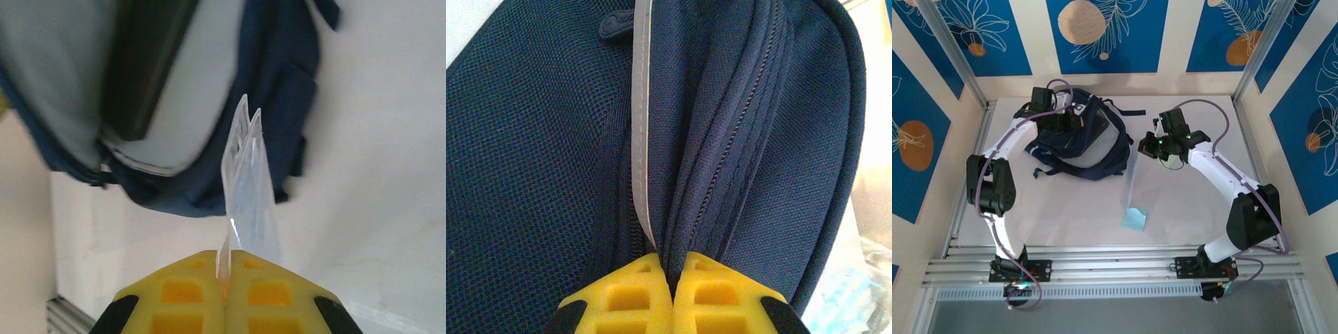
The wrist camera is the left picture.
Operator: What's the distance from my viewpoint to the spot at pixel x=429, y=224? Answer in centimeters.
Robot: Its depth is about 19.3 centimeters.
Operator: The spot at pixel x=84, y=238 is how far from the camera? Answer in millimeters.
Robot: I'd say 536 millimeters.
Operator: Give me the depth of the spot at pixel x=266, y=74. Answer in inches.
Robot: 8.0 inches from the camera.
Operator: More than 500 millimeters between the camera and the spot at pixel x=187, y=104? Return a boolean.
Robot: false
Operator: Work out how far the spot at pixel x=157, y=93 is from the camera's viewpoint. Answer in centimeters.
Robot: Maybe 29.5 centimeters.
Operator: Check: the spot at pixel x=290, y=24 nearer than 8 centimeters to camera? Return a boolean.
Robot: false
